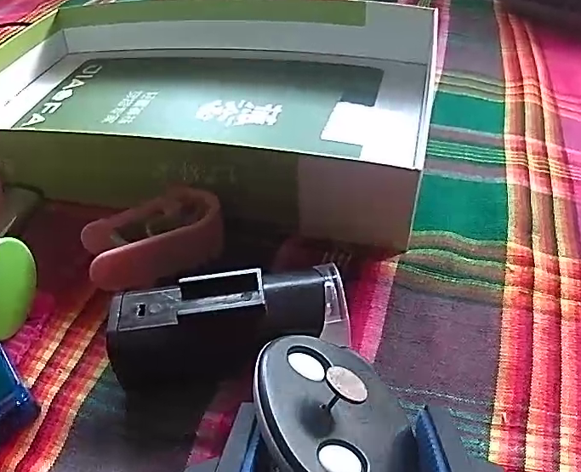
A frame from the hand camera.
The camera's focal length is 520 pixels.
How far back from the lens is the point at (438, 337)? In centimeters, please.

Looks like 15.0 cm.

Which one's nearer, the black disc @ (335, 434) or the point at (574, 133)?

It looks like the black disc @ (335, 434) is nearer.

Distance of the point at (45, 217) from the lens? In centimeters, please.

About 19.8 cm from the camera.

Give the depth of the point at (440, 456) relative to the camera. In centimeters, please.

Looks like 9.0 cm.

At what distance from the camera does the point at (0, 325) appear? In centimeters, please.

Roughly 14.8 cm.

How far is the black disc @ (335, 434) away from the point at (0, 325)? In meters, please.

Somewhere around 0.113 m.

